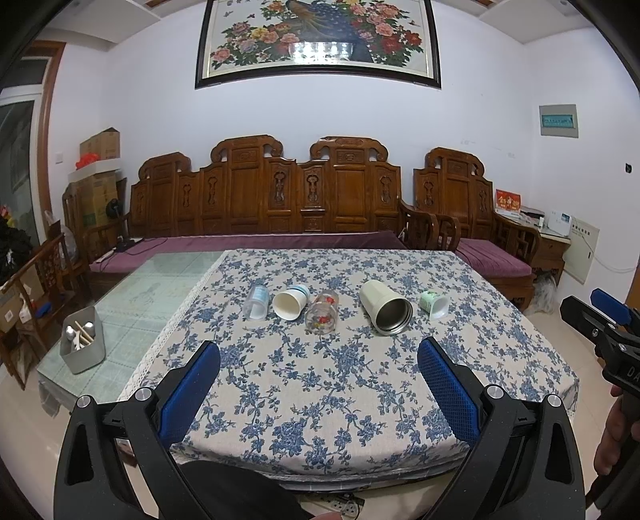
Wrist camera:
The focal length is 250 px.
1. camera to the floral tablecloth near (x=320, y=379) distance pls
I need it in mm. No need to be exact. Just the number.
404
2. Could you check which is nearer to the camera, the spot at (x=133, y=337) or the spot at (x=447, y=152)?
spot at (x=133, y=337)
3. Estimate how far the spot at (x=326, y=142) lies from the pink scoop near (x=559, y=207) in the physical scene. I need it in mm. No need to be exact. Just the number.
Not found
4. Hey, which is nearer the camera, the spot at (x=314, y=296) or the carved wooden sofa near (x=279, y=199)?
spot at (x=314, y=296)
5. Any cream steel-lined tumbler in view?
Yes
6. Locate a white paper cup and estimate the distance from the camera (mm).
(x=289, y=302), 555 millimeters
